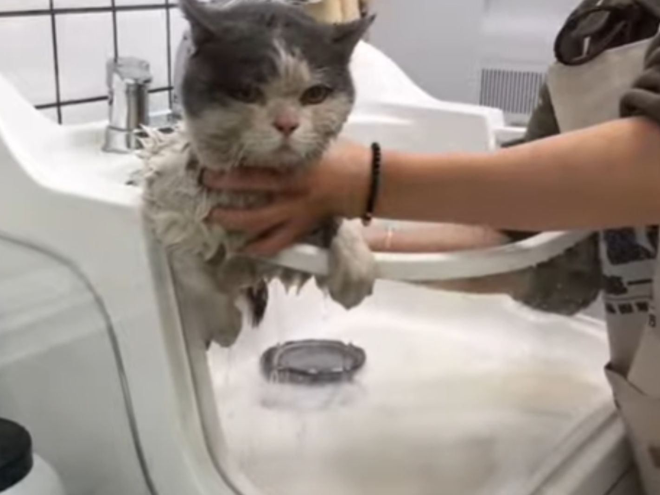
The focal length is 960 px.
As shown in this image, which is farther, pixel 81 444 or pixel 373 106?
pixel 373 106

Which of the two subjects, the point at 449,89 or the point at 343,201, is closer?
the point at 343,201

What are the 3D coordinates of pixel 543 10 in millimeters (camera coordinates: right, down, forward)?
(332, -368, 1489)

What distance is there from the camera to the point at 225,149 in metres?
0.66

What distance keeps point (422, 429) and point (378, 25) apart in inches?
35.4

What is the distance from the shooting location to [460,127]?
1.14 metres

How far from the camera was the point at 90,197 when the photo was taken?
75cm

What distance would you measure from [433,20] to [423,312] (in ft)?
2.45

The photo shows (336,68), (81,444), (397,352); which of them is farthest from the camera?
(397,352)

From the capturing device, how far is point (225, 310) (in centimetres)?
73

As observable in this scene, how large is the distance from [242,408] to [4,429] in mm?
216

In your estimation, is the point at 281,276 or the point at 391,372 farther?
the point at 391,372

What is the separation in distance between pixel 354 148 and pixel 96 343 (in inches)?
10.8

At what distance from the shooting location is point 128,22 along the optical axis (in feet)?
3.60

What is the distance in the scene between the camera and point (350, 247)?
70cm

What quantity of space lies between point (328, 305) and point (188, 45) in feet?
0.94

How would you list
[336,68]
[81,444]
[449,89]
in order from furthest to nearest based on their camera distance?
[449,89]
[81,444]
[336,68]

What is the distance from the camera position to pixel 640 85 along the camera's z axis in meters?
0.71

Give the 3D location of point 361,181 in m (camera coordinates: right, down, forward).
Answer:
(0.02, -0.05, 0.70)

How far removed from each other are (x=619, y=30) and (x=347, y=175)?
306mm

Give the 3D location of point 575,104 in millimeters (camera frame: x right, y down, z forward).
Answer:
(219, -127, 852)

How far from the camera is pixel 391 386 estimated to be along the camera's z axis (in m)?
0.95

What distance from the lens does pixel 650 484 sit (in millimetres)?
894
